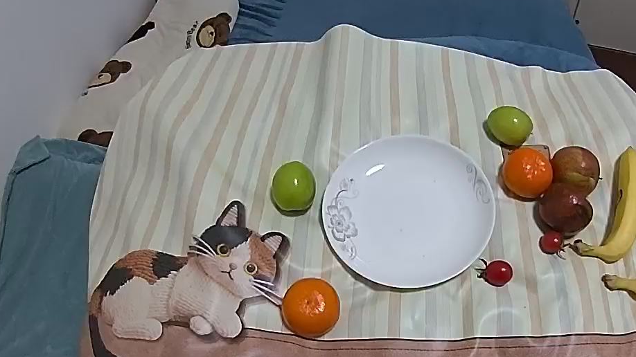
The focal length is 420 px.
Ignoring perspective, the bigger of the empty white plate seen at <409, 213> and the orange seen at <310, 306> is the empty white plate.
For the empty white plate seen at <409, 213> to get to the bear-print pillow seen at <184, 2>, it must be dragged across the image to the left.
Distance to the camera of the orange seen at <310, 306>, compared with the teal cushion seen at <25, 286>: closer.
